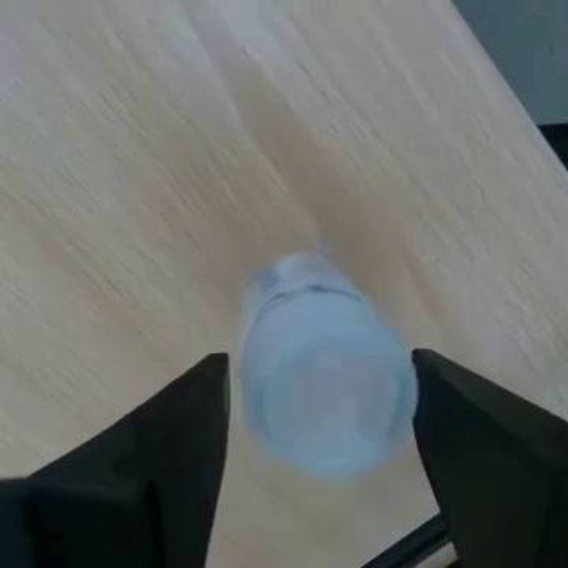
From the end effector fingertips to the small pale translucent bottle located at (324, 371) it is 1.9cm.
